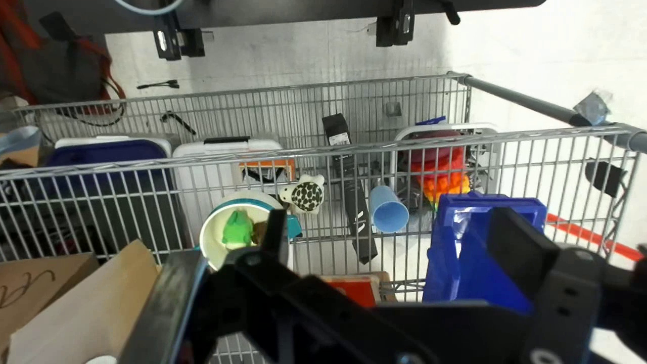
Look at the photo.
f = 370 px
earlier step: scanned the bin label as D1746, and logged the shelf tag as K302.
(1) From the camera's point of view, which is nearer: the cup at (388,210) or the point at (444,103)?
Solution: The cup at (388,210).
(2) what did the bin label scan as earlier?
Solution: the bin label scanned as D1746.
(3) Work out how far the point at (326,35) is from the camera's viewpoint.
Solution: Approx. 118.4 cm.
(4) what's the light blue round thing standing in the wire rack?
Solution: it looks like a plain light blue plastic cup.
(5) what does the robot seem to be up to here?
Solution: probably picking or placing items on a rack
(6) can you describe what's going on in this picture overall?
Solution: it's a view from a gripper's camera looking at a metal wire rack with assorted things on it, like bins, a bowl and some colourful plastic items. there are cardboard pieces at the lower left, and dark gripper parts fill the bottom of the frame.
